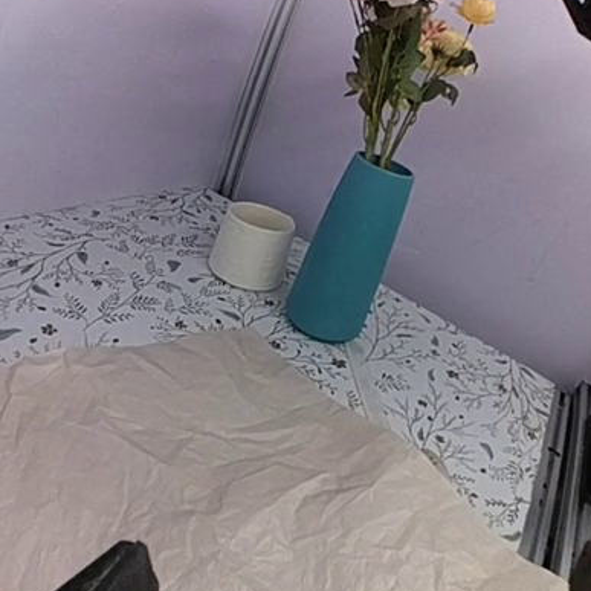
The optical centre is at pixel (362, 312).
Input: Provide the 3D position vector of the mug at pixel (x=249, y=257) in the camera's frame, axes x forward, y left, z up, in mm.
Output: [626, 138, 68]
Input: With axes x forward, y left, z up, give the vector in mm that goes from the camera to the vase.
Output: [571, 23, 42]
